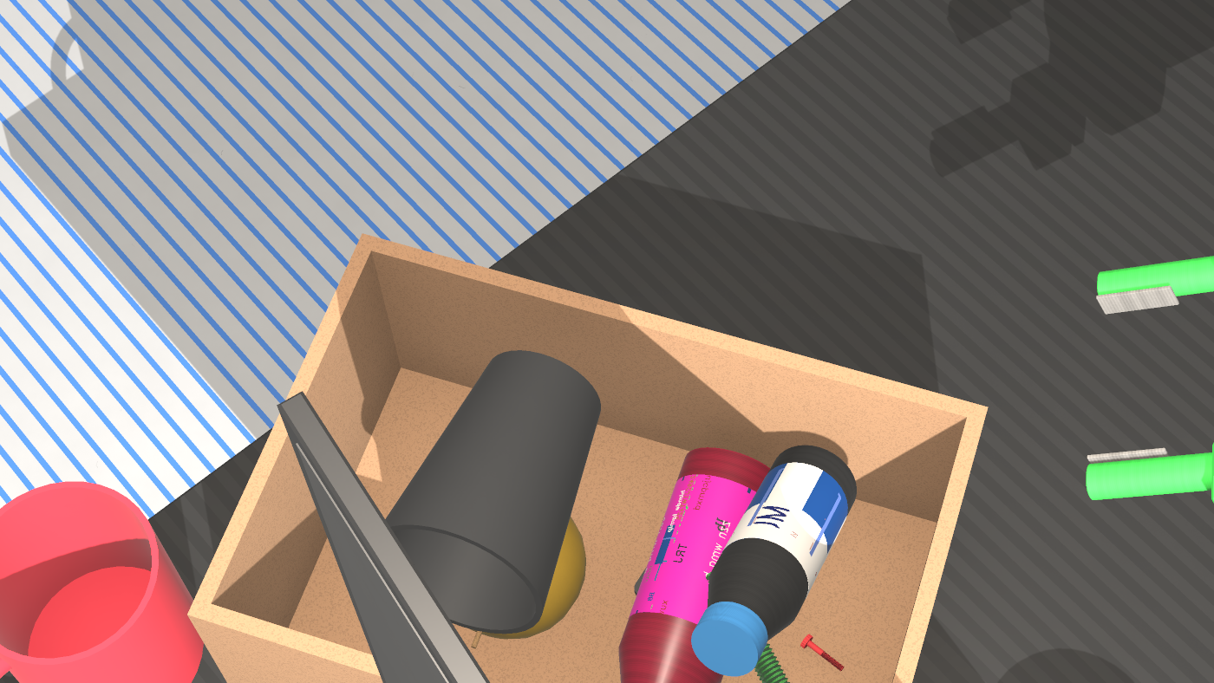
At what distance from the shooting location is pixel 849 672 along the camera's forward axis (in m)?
0.961

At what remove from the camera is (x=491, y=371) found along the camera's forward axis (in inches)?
35.63

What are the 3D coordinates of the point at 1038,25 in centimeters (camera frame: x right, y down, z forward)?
(24.4, -17.9, 114.3)

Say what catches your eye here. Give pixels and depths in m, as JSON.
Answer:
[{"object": "bolt", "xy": [820, 652], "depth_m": 0.961}, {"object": "cup", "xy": [500, 492], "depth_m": 0.850}]

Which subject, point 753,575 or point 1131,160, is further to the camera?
point 1131,160

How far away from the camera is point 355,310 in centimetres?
94.6

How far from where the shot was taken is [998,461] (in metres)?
1.014

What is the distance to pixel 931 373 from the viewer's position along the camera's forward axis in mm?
1039

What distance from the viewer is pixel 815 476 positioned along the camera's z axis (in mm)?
924

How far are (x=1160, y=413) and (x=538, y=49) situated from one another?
4.288 ft

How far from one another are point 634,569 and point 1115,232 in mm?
321

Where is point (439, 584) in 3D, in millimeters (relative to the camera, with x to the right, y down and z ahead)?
(-75, 109, 900)

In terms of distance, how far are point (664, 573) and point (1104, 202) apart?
13.30 inches

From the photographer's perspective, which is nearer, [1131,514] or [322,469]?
[322,469]

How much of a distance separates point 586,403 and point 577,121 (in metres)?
1.307

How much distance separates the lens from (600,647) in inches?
38.20

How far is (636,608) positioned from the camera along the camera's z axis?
3.070ft

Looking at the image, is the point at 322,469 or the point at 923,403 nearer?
the point at 322,469
